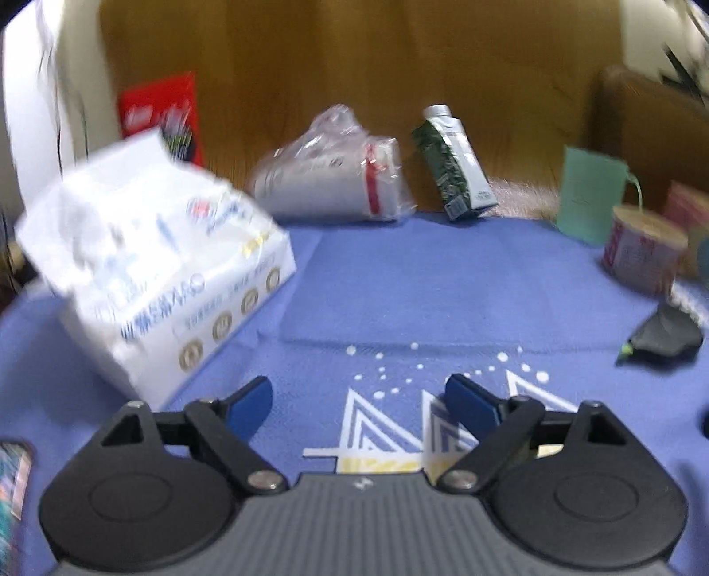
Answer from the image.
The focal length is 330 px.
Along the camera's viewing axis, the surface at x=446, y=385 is 6.2 in out.
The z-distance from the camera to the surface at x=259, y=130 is 15.1 in.
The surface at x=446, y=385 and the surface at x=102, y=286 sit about 7.1 in from each other.
